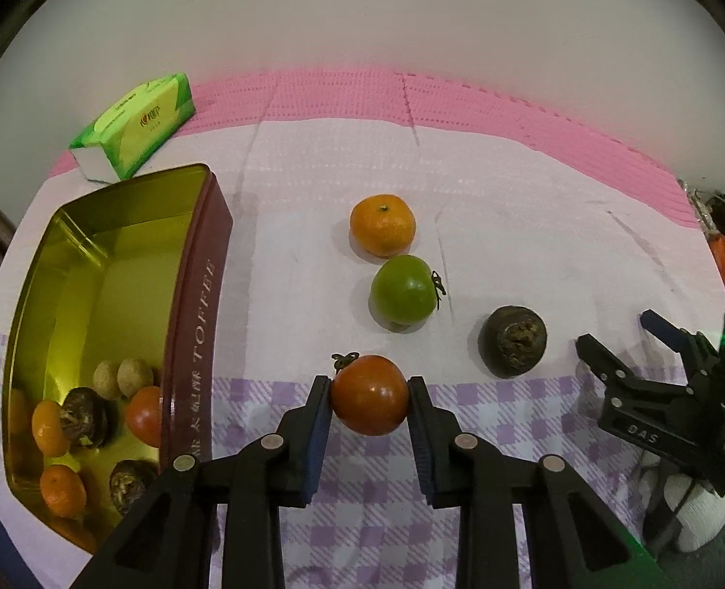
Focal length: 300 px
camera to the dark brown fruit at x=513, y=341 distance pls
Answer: 150mm
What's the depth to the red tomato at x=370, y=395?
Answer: 101mm
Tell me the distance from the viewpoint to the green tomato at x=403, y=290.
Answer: 152mm
